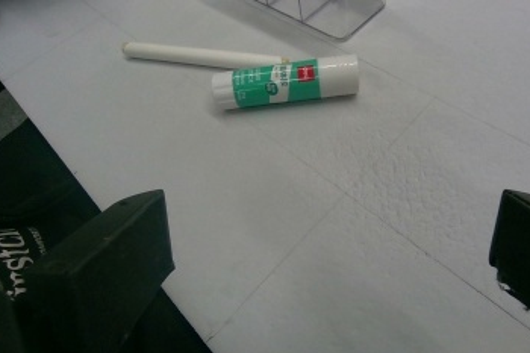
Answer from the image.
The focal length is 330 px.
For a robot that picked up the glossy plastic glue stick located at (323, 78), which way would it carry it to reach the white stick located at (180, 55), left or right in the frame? left
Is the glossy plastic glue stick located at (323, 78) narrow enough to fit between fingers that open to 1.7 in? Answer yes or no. yes
